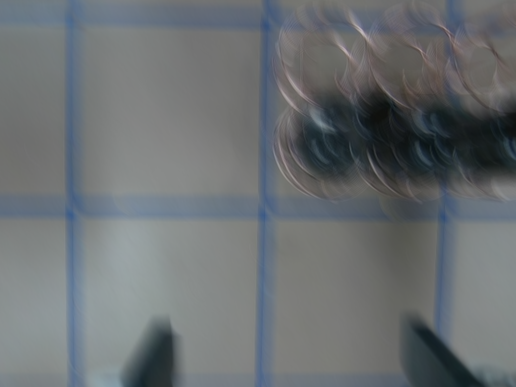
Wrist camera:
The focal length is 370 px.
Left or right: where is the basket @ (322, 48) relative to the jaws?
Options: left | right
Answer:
right
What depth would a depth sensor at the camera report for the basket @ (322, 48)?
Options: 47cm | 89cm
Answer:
47cm
